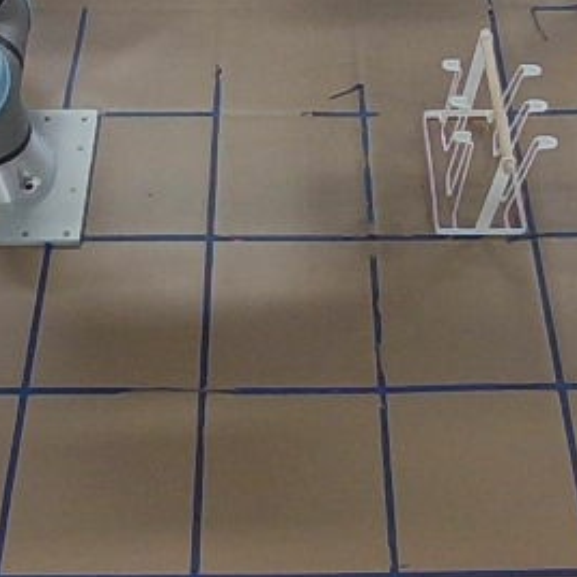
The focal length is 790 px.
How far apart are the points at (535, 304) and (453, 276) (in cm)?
12.0
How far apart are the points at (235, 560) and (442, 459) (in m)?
0.287
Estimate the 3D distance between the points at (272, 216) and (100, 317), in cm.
29.4
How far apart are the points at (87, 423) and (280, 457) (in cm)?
25.9
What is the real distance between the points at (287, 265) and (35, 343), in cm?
36.9
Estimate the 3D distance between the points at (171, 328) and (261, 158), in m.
0.322
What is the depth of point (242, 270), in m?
1.151
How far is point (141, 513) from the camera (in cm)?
98.2
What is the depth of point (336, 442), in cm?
102.3
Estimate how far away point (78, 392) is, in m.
1.061
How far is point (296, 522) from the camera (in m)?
0.977
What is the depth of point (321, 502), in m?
0.987
